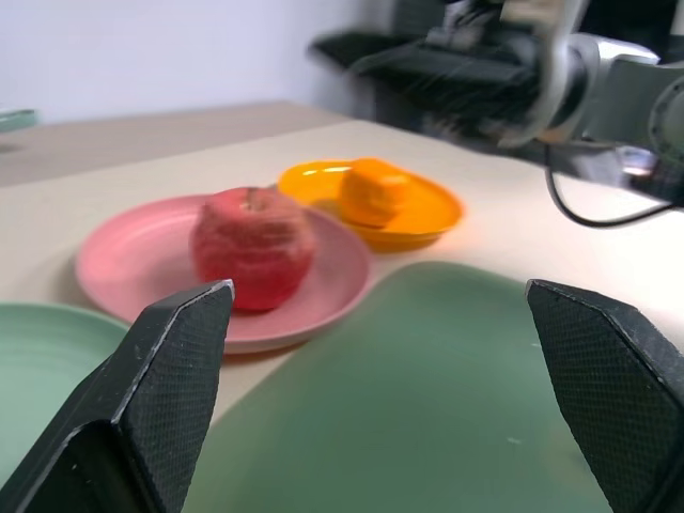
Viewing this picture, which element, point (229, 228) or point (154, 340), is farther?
point (229, 228)

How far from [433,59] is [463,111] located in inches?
1.19

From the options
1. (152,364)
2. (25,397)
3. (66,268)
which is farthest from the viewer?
(66,268)

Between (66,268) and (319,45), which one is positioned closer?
(319,45)

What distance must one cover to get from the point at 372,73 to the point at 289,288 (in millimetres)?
138

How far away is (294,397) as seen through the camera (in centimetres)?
21.4

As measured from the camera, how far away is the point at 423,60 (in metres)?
0.173

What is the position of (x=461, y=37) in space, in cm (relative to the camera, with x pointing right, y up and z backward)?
(5.2, 9.8, -18.4)

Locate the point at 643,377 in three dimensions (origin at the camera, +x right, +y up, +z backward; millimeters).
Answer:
(46, -18, -64)

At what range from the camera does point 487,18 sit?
8.07 inches

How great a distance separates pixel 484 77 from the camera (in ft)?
0.596

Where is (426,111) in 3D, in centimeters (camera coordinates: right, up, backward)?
(3.8, 6.7, -19.1)

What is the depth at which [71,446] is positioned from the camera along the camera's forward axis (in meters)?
0.053

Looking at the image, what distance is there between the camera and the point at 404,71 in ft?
0.565

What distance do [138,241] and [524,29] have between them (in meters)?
0.281

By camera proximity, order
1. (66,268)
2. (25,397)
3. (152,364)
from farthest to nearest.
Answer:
(66,268) → (25,397) → (152,364)

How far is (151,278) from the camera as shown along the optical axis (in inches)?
11.18

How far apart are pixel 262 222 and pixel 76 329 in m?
0.113

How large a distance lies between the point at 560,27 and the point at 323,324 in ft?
0.640

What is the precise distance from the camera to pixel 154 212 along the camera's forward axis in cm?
33.1

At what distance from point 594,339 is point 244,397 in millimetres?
174

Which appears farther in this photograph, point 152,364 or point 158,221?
point 158,221

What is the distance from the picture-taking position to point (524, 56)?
190 mm
